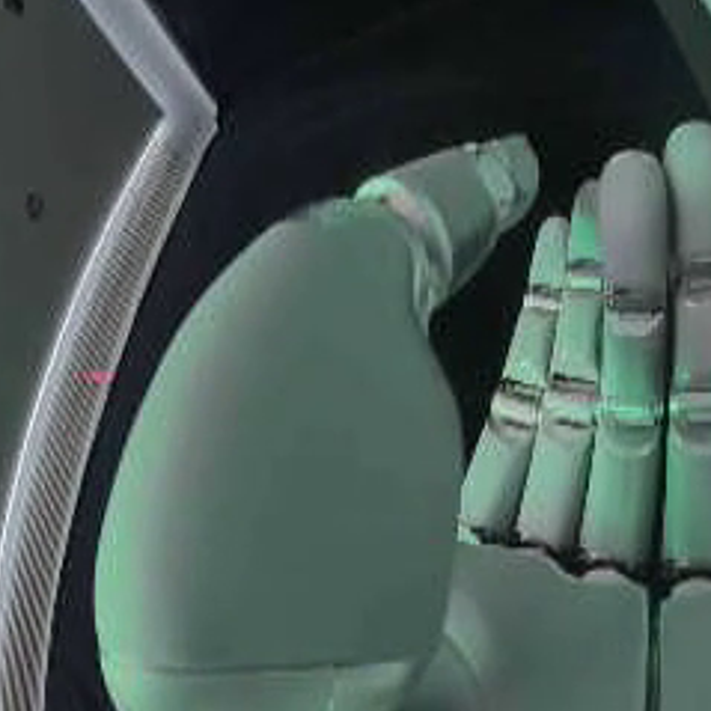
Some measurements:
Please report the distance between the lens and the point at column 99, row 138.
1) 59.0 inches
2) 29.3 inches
1
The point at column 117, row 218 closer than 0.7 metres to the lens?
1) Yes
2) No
2
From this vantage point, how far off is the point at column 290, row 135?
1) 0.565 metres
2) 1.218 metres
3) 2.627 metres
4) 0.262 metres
2
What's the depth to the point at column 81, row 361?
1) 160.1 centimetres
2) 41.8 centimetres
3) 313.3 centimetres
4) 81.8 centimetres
1
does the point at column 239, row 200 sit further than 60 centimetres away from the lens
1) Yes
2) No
1
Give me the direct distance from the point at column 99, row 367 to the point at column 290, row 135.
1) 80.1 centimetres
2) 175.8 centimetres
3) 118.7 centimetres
3
